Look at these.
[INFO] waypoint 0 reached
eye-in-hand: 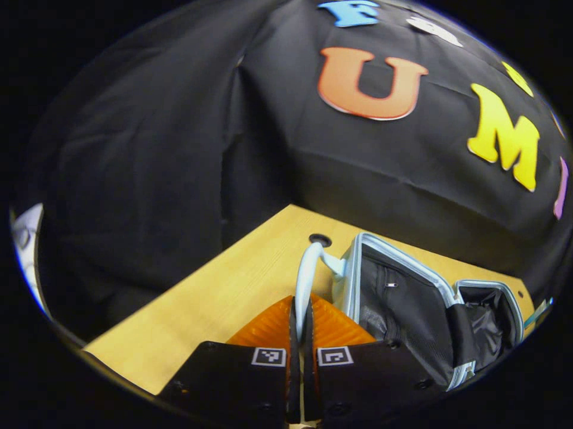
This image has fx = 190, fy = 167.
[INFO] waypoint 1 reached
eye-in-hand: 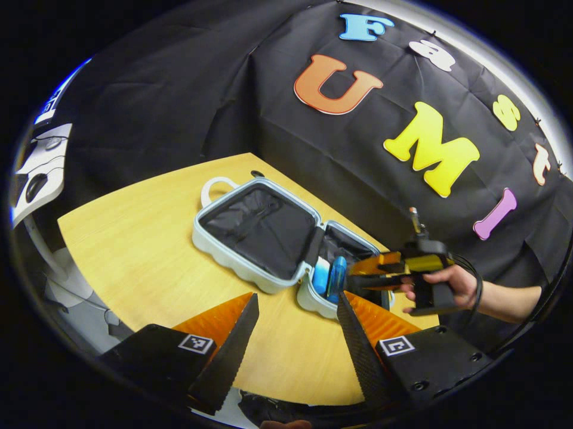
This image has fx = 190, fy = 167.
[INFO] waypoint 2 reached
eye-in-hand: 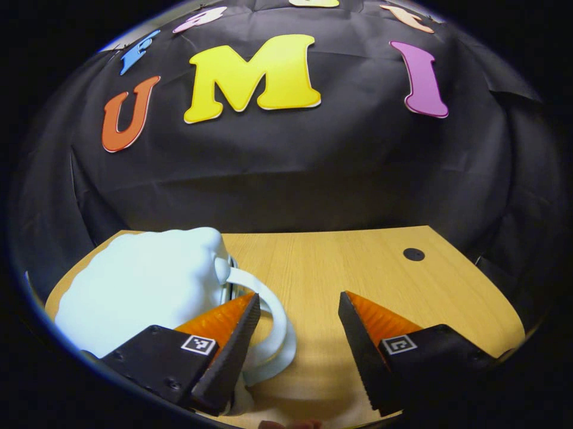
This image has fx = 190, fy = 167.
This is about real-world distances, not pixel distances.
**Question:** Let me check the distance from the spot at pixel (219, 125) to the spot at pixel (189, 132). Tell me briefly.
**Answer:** Roughly 85 mm in a straight line.

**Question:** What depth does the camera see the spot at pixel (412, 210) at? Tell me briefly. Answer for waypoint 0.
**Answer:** The camera is 431 mm from the spot at pixel (412, 210).

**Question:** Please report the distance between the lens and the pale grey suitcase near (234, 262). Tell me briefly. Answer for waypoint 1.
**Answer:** 270 mm from the camera.

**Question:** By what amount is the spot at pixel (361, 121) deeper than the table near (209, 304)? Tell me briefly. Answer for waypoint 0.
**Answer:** Something like 208 mm.

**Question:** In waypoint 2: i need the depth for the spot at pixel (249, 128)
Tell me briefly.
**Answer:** 376 mm or so.

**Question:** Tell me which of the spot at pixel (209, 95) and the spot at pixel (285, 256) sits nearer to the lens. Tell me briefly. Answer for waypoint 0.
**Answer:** Going with the spot at pixel (285, 256).

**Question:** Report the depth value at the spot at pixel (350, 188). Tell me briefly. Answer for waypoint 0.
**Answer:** Roughly 482 mm.

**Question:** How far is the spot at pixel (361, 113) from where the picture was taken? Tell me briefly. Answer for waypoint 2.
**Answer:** Close to 339 mm.

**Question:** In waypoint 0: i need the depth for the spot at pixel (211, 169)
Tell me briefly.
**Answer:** 479 mm, roughly.

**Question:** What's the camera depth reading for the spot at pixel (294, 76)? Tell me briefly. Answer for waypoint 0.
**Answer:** Somewhere near 405 mm.

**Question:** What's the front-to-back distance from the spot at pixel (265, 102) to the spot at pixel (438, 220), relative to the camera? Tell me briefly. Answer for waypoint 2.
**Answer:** That's about 86 mm.

